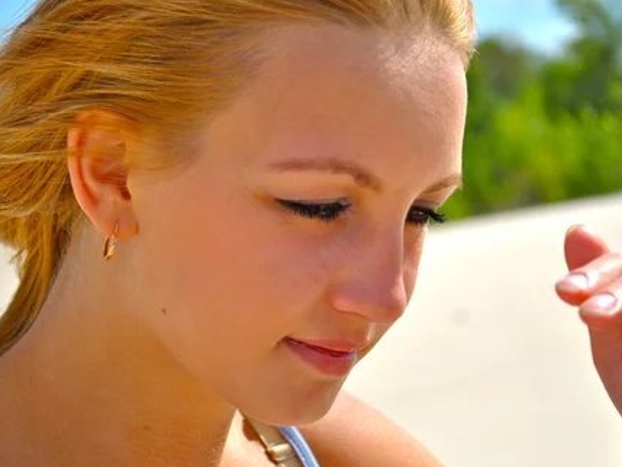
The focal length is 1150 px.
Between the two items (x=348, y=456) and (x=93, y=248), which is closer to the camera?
(x=93, y=248)

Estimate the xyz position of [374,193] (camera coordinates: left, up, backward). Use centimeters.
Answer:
(-8, 5, -137)

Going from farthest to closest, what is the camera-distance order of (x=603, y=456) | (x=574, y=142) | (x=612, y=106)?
(x=612, y=106)
(x=574, y=142)
(x=603, y=456)

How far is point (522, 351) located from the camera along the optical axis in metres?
5.23

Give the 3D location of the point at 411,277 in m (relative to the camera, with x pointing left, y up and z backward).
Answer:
(-0.13, -0.06, -1.44)

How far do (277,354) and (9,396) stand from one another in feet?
1.32

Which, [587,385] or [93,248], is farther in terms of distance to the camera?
[587,385]

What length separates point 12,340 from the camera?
1.77 m

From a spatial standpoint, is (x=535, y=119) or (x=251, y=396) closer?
(x=251, y=396)

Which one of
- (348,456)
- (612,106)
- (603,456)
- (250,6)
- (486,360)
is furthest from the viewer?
(612,106)

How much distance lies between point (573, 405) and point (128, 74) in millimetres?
3553

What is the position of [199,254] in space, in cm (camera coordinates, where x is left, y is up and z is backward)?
(13, -2, -138)

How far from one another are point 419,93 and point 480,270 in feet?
17.1

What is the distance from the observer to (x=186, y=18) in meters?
1.44

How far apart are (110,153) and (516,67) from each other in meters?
22.4

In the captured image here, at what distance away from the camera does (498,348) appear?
5.27 metres

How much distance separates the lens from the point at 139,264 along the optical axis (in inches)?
57.7

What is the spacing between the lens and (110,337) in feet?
5.05

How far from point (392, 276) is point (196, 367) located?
0.95 ft

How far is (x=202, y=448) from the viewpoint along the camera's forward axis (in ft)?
5.50

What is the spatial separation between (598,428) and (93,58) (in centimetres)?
341

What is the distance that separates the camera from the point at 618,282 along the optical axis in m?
1.40

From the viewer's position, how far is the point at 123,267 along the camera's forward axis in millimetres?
1498
